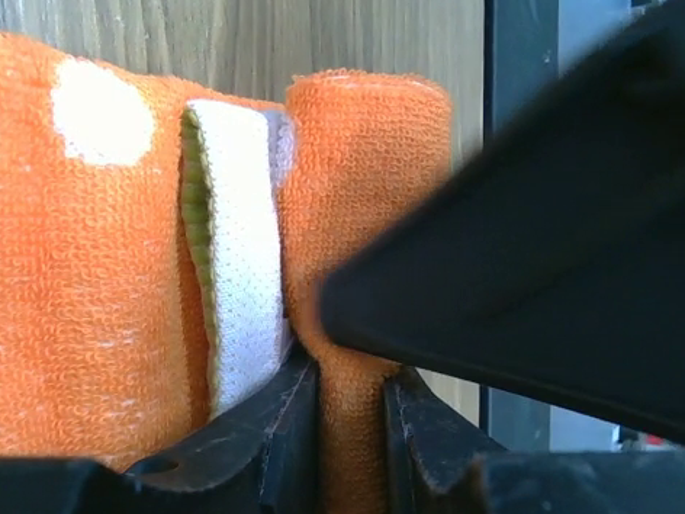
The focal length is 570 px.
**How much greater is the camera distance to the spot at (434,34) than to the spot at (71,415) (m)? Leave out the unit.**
0.136

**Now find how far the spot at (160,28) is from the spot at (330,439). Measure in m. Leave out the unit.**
0.088

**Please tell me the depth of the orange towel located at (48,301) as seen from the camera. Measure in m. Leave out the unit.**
0.089

